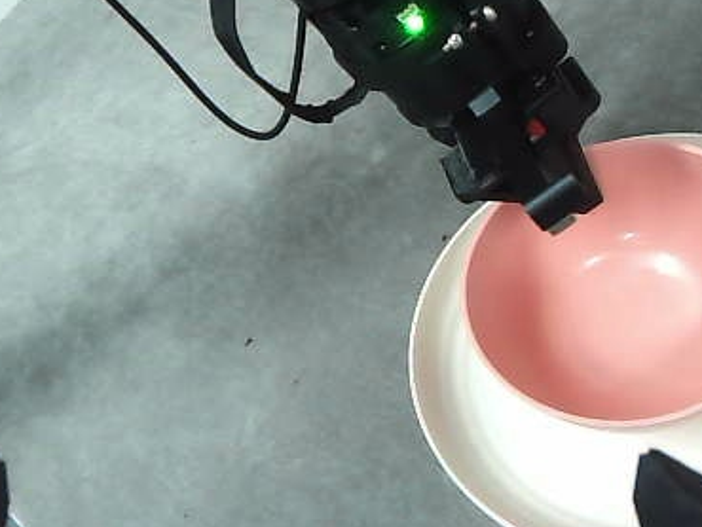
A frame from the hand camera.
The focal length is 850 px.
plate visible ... True
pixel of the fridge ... No fridge in view
